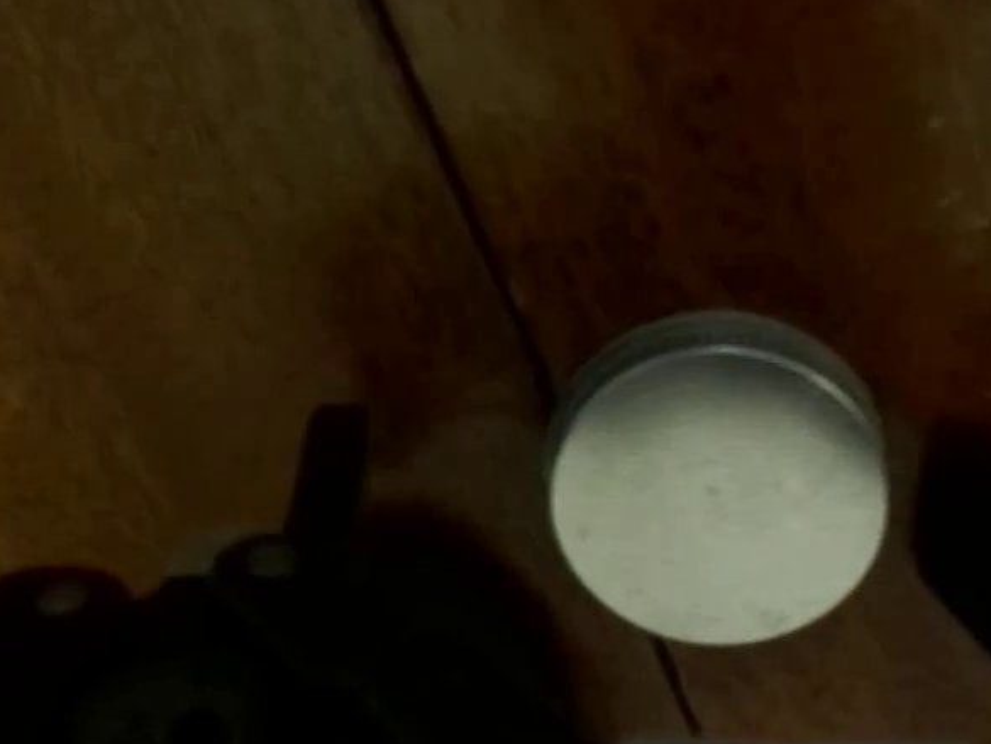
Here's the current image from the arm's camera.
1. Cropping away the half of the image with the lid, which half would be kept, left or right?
left
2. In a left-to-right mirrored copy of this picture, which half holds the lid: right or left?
left
